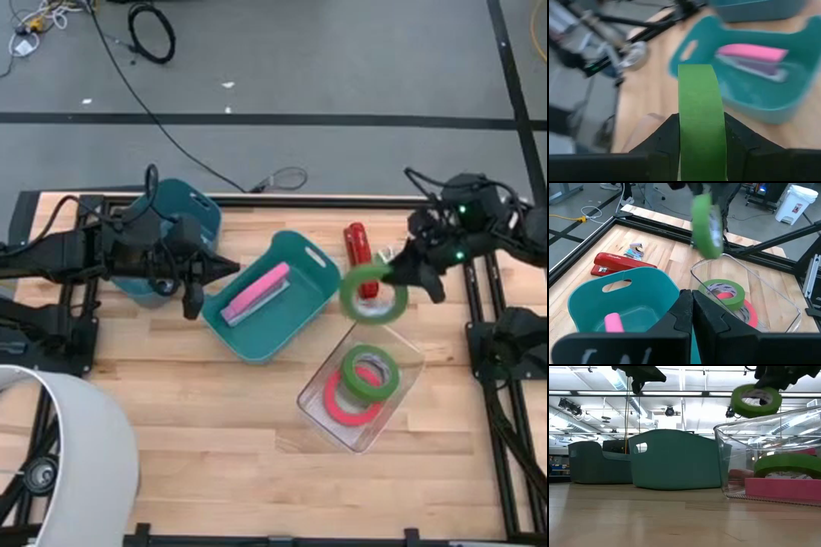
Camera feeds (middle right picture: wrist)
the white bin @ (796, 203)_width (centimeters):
42.7
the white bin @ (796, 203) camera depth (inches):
122.2
